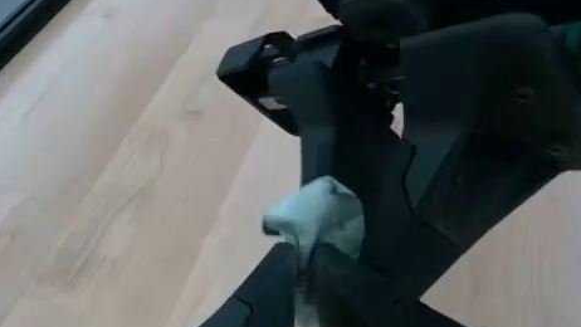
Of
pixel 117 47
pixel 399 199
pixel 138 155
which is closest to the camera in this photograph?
pixel 399 199

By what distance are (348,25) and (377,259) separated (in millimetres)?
75

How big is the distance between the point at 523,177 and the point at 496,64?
3.9cm

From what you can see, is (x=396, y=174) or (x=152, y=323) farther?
(x=152, y=323)

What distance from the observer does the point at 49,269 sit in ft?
0.795

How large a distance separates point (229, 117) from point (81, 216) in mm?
128

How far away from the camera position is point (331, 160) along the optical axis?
0.128m

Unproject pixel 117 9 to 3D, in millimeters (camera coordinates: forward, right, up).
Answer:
(408, -176, 156)

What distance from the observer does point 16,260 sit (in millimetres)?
247

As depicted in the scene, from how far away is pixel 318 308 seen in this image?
99 millimetres

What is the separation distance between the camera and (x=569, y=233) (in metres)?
0.245

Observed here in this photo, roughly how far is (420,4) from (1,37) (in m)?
0.399

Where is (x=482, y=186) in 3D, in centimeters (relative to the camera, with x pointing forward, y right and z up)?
(11.6, 5.3, -0.7)

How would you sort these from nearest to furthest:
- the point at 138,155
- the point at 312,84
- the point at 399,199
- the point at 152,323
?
the point at 399,199 < the point at 312,84 < the point at 152,323 < the point at 138,155

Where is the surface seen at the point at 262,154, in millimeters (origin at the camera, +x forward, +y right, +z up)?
(290, -21, 6)

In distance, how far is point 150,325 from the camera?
0.220 metres

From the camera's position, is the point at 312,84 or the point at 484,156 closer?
the point at 484,156

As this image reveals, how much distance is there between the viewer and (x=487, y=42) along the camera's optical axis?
0.094 m

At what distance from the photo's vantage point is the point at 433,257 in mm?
112

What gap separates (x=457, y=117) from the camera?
10.6 cm

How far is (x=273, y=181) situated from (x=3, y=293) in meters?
0.183

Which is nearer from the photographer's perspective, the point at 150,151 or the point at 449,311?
the point at 449,311

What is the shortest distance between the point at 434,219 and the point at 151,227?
0.649 ft
